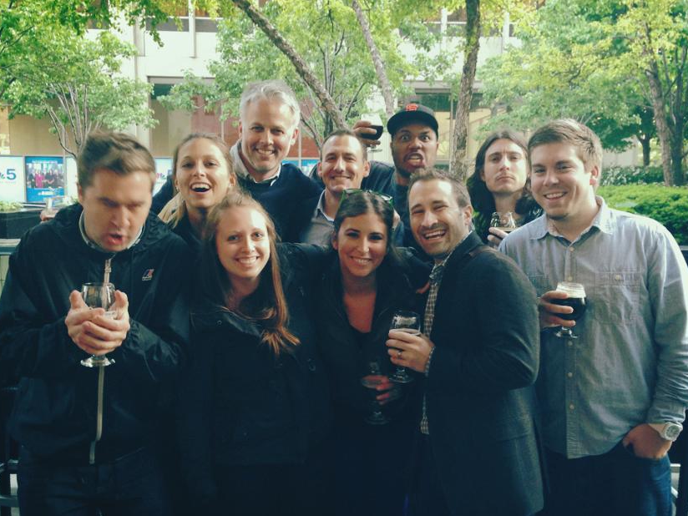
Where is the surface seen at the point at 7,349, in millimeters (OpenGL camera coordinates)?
(-1299, -353, -2330)

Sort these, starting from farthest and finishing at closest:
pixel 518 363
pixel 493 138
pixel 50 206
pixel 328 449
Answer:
pixel 50 206 → pixel 493 138 → pixel 328 449 → pixel 518 363

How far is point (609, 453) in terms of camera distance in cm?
265

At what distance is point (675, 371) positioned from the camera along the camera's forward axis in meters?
2.54

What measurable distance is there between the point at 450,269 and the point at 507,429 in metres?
0.70

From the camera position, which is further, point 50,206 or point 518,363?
point 50,206

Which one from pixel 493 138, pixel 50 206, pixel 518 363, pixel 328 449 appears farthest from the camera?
pixel 50 206

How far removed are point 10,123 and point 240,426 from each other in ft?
109

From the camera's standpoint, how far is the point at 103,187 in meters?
2.43

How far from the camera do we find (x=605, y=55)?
14897 mm

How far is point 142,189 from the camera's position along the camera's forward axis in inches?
97.9

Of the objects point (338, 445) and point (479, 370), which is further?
point (338, 445)

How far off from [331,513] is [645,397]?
1537mm

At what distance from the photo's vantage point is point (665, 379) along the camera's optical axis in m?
2.56

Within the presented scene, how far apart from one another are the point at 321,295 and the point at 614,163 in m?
29.6

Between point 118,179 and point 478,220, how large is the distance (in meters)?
2.41

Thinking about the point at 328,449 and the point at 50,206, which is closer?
the point at 328,449

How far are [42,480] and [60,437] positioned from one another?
19cm

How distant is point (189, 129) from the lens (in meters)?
29.2

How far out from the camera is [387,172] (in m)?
4.75

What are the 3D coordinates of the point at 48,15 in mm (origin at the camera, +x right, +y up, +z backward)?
(-4903, 4031, -10029)

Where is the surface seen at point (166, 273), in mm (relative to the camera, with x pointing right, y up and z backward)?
(-771, -67, -2618)

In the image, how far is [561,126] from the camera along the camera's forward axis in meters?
2.72
